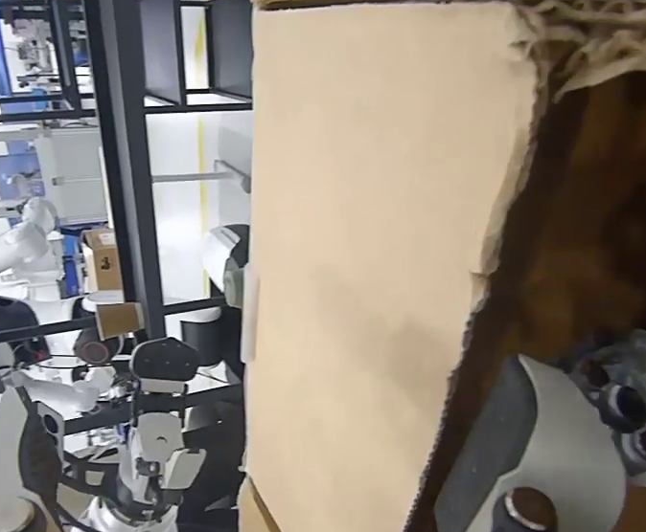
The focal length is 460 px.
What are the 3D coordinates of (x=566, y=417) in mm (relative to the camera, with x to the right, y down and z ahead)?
(43, 27, 81)

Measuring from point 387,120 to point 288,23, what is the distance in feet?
0.163

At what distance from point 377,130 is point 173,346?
325 mm

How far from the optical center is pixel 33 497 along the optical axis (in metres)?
0.074

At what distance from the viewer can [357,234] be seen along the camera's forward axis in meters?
0.128

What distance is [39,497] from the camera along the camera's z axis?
80mm

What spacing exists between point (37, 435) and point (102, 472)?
0.338 m

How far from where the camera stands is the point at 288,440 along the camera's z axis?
18.2cm

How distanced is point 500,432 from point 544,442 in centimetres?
1.0

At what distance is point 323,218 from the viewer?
0.460 feet

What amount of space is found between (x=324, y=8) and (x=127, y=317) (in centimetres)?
79.8

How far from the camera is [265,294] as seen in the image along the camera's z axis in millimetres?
181

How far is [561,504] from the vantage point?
0.241ft

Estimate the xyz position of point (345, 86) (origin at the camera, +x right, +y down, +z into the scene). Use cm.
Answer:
(0.5, -4.3, 12.2)

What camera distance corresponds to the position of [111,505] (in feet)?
1.231

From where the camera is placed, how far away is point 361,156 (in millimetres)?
121

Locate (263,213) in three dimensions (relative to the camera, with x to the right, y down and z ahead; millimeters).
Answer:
(-22, -18, 172)
